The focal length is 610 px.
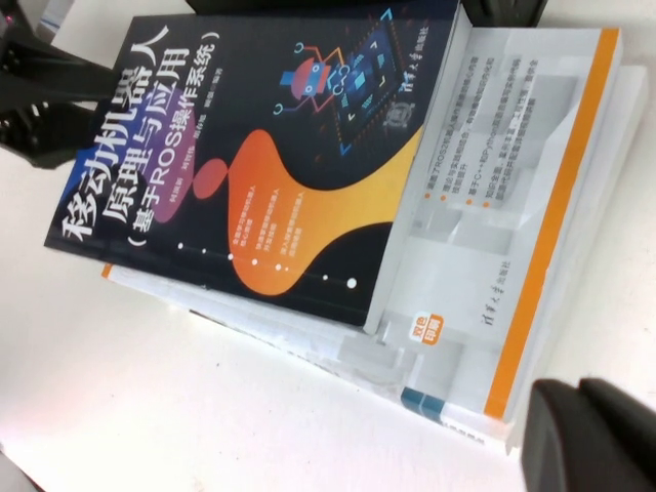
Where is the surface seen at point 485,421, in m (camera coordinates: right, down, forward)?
(0.069, 0.068, 0.263)

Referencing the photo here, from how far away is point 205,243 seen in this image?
0.35 m

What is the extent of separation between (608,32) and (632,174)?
0.07 meters

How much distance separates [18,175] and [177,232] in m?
0.27

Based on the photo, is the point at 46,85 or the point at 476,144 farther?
the point at 46,85

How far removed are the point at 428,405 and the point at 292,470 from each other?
0.336 feet

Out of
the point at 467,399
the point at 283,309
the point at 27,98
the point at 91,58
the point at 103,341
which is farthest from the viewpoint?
the point at 91,58

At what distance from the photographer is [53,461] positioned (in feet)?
1.36

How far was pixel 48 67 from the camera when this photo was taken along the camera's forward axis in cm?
38.1

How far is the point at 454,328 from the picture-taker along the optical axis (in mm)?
276

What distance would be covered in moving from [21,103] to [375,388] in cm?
26.9

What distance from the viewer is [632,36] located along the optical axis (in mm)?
337

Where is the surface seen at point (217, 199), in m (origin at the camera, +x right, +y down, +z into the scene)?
(-0.060, -0.036, 0.351)

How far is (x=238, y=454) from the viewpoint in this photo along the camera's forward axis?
355 millimetres

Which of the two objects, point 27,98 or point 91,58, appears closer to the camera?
point 27,98

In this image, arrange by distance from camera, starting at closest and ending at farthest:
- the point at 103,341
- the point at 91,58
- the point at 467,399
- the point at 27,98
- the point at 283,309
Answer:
the point at 467,399
the point at 283,309
the point at 27,98
the point at 103,341
the point at 91,58

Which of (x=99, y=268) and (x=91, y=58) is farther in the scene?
(x=91, y=58)

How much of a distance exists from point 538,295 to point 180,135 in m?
0.23

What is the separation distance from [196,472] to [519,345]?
0.679 ft

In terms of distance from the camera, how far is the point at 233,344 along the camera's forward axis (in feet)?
1.26

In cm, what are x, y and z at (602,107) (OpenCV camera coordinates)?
(12.7, -7.1, 28.2)

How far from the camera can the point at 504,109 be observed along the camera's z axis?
296mm

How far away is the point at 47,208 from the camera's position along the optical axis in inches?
20.16
